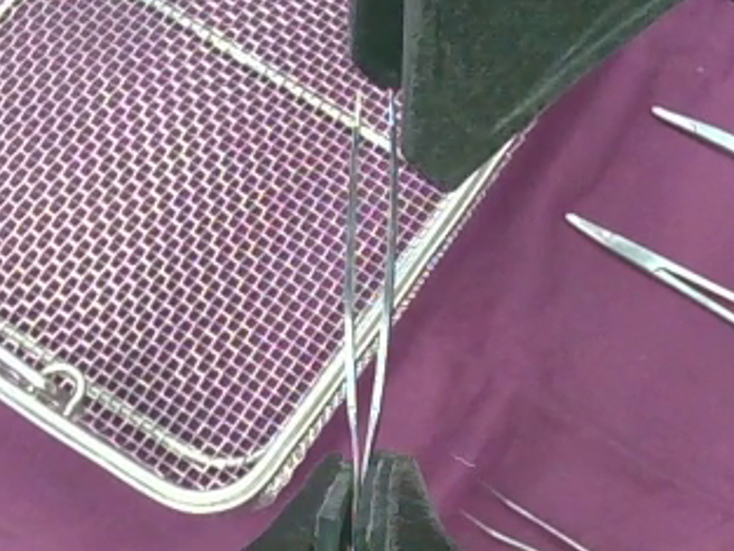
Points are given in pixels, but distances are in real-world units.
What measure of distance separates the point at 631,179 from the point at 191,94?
0.189m

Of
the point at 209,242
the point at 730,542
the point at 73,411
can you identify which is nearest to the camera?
the point at 73,411

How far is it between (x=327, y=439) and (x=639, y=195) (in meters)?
0.164

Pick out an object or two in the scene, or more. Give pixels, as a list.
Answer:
- slim forceps (385, 329)
- wire-mesh tray (3, 139)

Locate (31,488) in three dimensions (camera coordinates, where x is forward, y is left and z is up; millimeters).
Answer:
(346, 127, -81)

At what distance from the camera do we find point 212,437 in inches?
13.71

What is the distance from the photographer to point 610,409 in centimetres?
35.2

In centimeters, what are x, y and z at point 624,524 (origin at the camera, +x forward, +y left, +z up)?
(33.7, -9.8, -9.4)

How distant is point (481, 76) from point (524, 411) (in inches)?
8.67

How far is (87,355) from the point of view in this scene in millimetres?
362

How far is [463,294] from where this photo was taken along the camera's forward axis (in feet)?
1.200

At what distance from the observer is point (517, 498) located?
34.0cm

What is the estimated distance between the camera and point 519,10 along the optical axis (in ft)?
0.476

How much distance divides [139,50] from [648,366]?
251 mm

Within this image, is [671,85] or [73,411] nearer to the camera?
[73,411]

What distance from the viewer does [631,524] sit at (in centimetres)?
33.7

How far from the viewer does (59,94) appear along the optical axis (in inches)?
15.85

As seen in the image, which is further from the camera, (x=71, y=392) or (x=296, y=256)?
(x=296, y=256)
